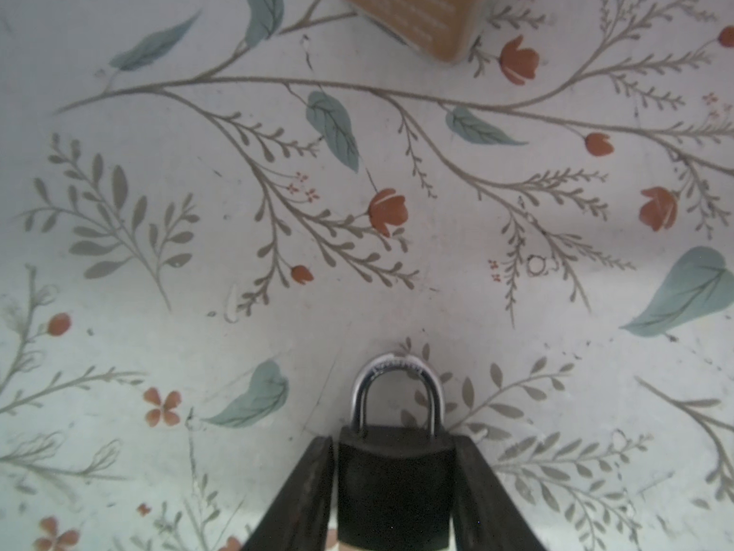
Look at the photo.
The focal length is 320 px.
Can you tell me the distance from the gripper's fingers to the black padlock?
15mm
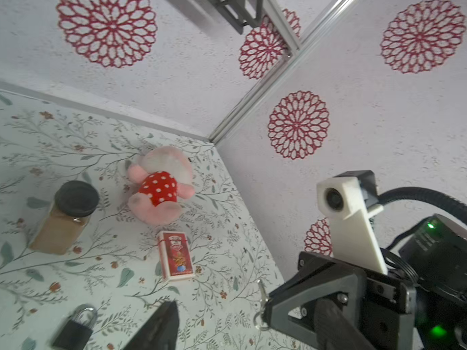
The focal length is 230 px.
Can you tell me the distance from the gripper's fingers to the red card pack?
a) 253mm
b) 589mm
c) 386mm
d) 897mm
c
